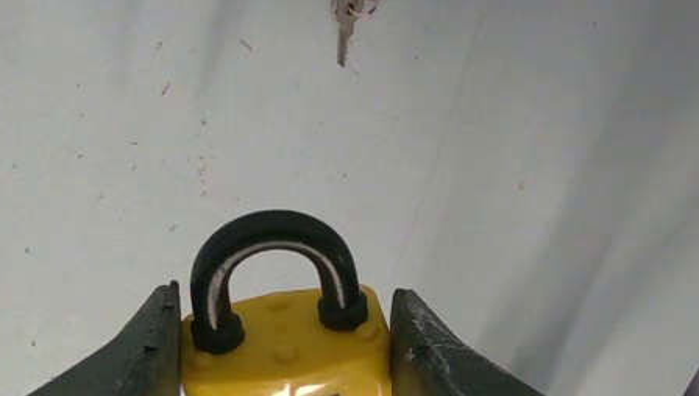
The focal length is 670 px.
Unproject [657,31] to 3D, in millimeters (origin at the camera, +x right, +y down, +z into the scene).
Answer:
(179, -97, 407)

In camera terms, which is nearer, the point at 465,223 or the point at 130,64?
the point at 130,64

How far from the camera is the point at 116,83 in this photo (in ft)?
0.82

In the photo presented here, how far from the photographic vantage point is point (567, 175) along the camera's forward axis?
0.42m

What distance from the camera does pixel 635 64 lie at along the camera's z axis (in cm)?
40.8

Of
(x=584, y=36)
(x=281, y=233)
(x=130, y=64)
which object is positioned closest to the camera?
(x=281, y=233)

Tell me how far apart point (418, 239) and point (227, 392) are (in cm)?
25.0

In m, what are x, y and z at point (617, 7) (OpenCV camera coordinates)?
(0.145, -0.104, 0.379)

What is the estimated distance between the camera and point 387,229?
0.36m

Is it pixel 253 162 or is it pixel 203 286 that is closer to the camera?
pixel 203 286

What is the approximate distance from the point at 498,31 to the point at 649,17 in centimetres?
11.5

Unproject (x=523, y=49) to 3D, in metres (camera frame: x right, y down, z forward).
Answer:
(0.089, -0.076, 0.355)

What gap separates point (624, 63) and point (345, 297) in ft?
1.07

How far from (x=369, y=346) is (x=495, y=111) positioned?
9.76 inches

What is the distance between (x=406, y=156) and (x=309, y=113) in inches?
2.56

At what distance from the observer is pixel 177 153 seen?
275 mm

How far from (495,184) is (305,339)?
0.879 feet

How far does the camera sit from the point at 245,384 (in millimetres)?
133

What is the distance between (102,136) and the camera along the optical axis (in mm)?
255

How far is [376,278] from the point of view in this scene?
369 mm

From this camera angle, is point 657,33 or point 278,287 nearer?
point 278,287

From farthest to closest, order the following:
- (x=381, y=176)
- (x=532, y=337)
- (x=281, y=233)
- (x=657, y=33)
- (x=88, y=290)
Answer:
(x=532, y=337), (x=657, y=33), (x=381, y=176), (x=88, y=290), (x=281, y=233)

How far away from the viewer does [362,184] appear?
1.103 ft
